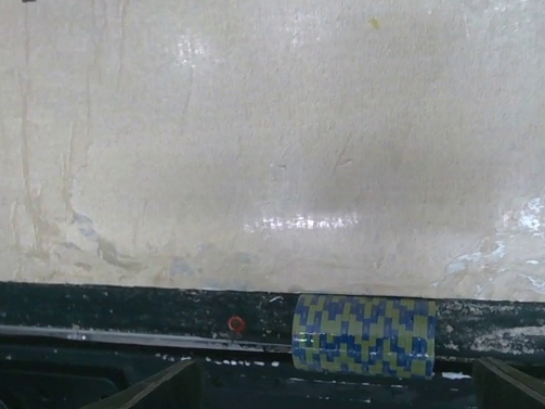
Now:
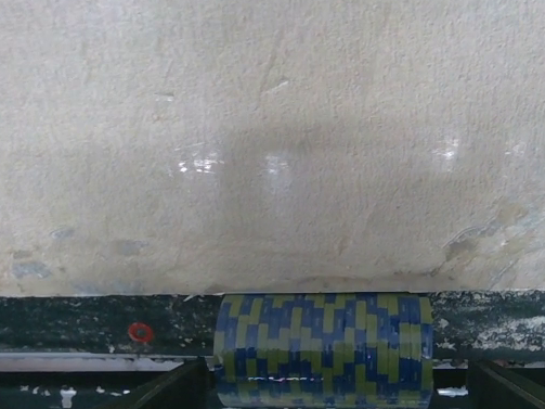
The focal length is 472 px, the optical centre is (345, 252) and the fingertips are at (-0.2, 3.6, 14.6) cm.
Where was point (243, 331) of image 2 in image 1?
[312, 314]
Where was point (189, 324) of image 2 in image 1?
[270, 320]
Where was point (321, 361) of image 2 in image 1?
[361, 336]
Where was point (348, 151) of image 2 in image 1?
[385, 203]
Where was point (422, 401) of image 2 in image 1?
[427, 370]
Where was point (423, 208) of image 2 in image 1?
[431, 240]
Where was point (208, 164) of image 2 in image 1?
[300, 207]
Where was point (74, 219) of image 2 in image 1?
[213, 238]
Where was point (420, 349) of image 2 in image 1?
[427, 332]
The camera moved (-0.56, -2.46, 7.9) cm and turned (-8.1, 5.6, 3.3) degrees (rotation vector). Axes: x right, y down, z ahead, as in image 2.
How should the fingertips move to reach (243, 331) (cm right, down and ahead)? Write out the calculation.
Match in image 1: (312, 314)
Lens distortion: small
Without the rotation = (312, 314) rotated by (8.1, -5.6, -3.3) degrees = (267, 250)
Shift in y = 250 - 331 = -81 px
Pixels from centre = 250 - 252 = -2 px
Depth = (focal length * move down - pixels from centre * move ahead) / shift = (472 * (-2.46) - (-2) * 7.9) / (-81) = (-1161.12 - (-15.8)) / (-81) = -1145.32 / (-81) = 14.1 cm
Right of the camera = (x - centre x) * depth / focal length = (243 - 345) * 14.1 / 472 = -3.0 cm
Down from the camera = (y - centre y) * depth / focal length = (331 - 252) * 14.1 / 472 = 2.4 cm
From the fingertips = (right, down, depth) - fingertips = (-3.0, 2.4, 14.1) - (-0.2, 3.6, 14.6) = (-2.8, -1.2, -0.5) cm
Between the fingers? maybe
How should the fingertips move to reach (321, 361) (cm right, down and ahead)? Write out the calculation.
Match in image 1: (361, 336)
Lens distortion: small
Without the rotation = (361, 336) rotated by (8.1, -5.6, -3.3) degrees = (318, 269)
Shift in y = 269 - 361 = -92 px
Pixels from centre = 269 - 252 = 17 px
Depth = (focal length * move down - pixels from centre * move ahead) / shift = (472 * (-2.46) - 17 * 7.9) / (-92) = (-1161.12 - 134.3) / (-92) = -1295.42 / (-92) = 14.1 cm
Right of the camera = (x - centre x) * depth / focal length = (321 - 345) * 14.1 / 472 = -0.7 cm
Down from the camera = (y - centre y) * depth / focal length = (361 - 252) * 14.1 / 472 = 3.3 cm
From the fingertips = (right, down, depth) - fingertips = (-0.7, 3.3, 14.1) - (-0.2, 3.6, 14.6) = (-0.5, -0.3, -0.5) cm
Between the fingers? yes
